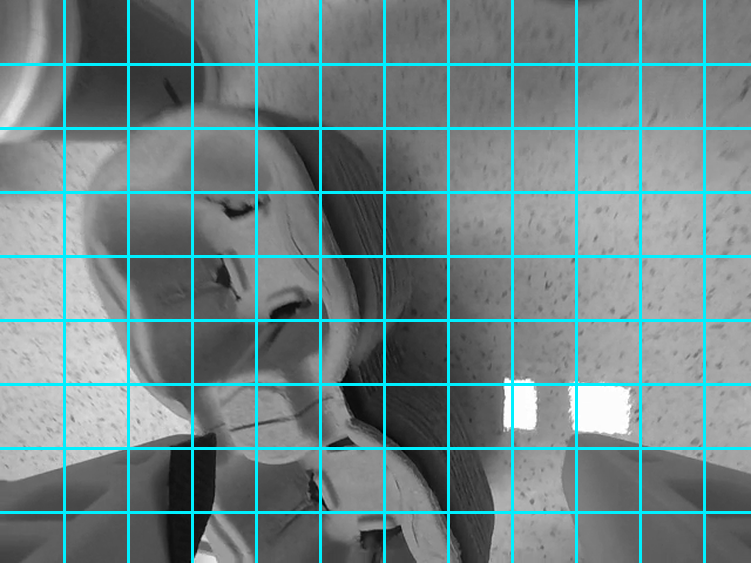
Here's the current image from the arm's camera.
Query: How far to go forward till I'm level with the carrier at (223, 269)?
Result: 0.116 m
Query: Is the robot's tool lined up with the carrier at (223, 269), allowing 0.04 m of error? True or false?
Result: false
